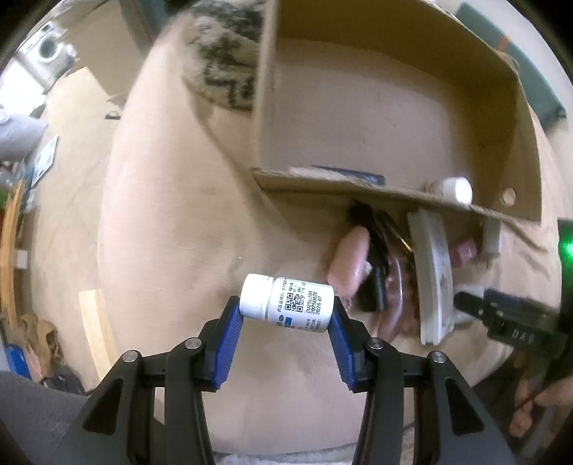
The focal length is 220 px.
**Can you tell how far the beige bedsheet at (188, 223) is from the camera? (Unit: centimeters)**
The estimated depth of the beige bedsheet at (188, 223) from the camera is 17.1 centimeters.

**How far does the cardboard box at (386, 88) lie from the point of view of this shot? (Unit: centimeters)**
From the lens, the cardboard box at (386, 88) is about 18.0 centimeters away.

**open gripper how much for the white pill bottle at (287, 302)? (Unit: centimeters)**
Width-wise, the white pill bottle at (287, 302) comes in at 2.5 centimeters.

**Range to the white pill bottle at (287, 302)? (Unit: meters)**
The distance from the camera to the white pill bottle at (287, 302) is 0.104 meters.

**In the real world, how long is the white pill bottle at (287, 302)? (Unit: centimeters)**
Taking its longest dimension, the white pill bottle at (287, 302) measures about 4.6 centimeters.

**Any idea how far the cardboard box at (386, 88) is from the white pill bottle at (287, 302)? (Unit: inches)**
The white pill bottle at (287, 302) lies at a distance from the cardboard box at (386, 88) of about 9.6 inches.

